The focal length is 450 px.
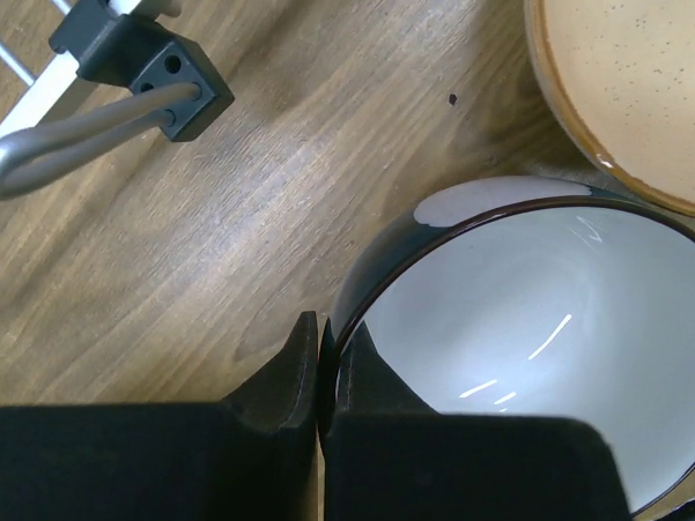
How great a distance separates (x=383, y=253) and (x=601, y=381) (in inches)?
3.69

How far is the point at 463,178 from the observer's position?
0.17 m

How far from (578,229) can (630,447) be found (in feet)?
0.23

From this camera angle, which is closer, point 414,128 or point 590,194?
point 590,194

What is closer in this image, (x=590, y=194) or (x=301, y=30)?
(x=590, y=194)

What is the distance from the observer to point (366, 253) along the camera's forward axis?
0.13 m

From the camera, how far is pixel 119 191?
18.4 cm

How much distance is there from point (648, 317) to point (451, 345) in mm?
62

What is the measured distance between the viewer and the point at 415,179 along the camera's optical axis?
0.558ft

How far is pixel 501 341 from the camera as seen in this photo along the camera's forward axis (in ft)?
0.53

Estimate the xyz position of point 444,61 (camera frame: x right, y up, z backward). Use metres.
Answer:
(0.034, 0.069, -0.158)

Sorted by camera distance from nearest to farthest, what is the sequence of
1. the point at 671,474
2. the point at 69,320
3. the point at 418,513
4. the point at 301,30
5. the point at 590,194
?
the point at 418,513 → the point at 590,194 → the point at 671,474 → the point at 301,30 → the point at 69,320

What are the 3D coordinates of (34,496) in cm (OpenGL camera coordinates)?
(-2.1, -1.6, -3.0)

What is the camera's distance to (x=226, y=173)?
0.18 m

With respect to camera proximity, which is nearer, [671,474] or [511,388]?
[671,474]

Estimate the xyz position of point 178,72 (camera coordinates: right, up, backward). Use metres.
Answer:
(-0.042, 0.047, -0.113)

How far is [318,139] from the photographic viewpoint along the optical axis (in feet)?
0.56

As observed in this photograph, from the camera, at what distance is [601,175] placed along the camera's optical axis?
162 millimetres

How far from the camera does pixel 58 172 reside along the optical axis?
2.73 inches

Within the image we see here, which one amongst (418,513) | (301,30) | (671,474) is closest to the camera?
(418,513)

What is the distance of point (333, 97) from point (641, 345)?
0.13 meters

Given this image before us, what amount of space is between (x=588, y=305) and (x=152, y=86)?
148mm

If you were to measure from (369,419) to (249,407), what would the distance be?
48 mm
